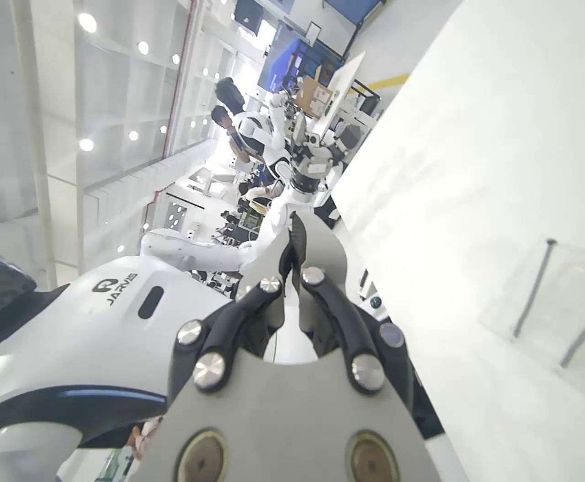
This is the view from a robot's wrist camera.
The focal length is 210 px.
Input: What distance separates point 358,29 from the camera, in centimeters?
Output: Around 376.7 centimeters.
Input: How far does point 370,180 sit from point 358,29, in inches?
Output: Around 189.4 inches.
